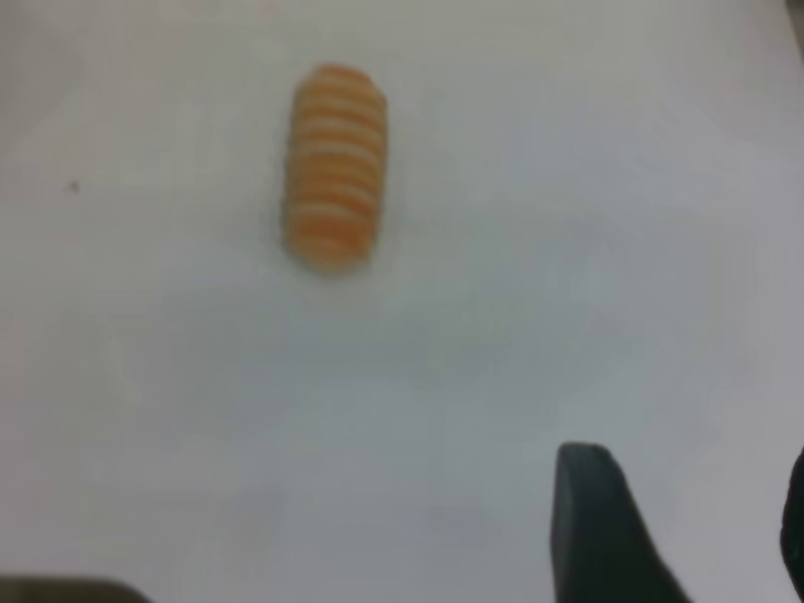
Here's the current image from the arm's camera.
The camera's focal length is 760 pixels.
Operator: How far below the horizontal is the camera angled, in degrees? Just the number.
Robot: 63
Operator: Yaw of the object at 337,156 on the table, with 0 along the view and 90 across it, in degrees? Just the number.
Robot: 4
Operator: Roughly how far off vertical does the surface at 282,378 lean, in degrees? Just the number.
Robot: 90
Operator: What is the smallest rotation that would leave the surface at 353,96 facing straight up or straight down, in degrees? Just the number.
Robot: 14
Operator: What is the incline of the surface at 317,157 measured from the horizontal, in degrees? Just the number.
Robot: 11
